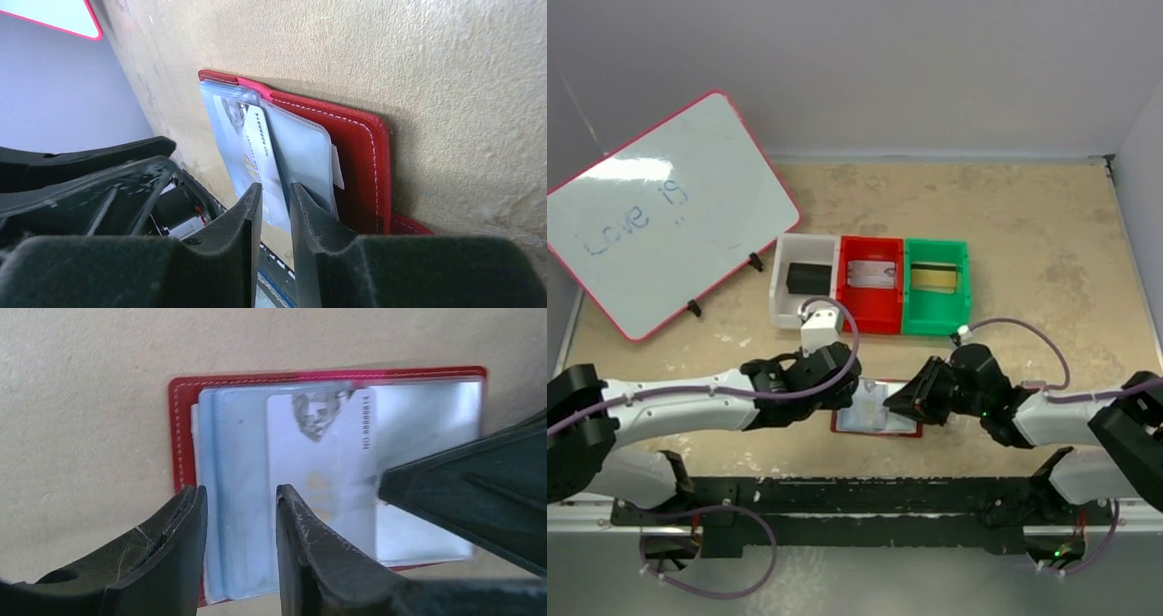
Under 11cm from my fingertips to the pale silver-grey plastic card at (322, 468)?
yes
